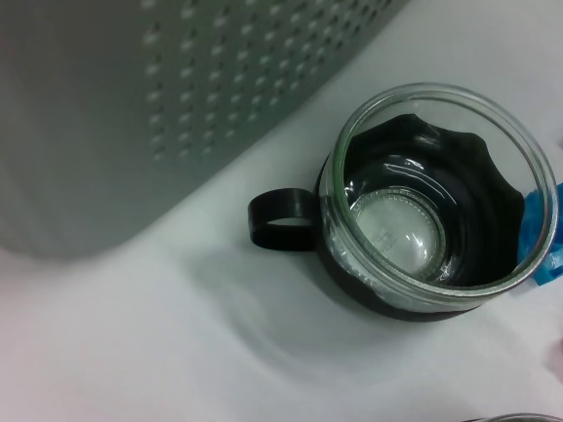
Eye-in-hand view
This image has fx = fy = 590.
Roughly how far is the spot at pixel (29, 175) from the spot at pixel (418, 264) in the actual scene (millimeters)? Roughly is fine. Roughly 146mm
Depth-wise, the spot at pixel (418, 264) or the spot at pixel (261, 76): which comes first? The spot at pixel (261, 76)
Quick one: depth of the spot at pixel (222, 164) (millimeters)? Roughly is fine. Roughly 221mm
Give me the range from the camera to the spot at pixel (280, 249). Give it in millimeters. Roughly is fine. Roughly 217mm
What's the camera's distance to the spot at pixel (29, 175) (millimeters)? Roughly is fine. Roughly 136mm
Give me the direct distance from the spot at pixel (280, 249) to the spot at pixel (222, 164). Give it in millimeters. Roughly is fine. Roughly 38mm
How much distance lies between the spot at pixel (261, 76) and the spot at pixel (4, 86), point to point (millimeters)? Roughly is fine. Roughly 88mm
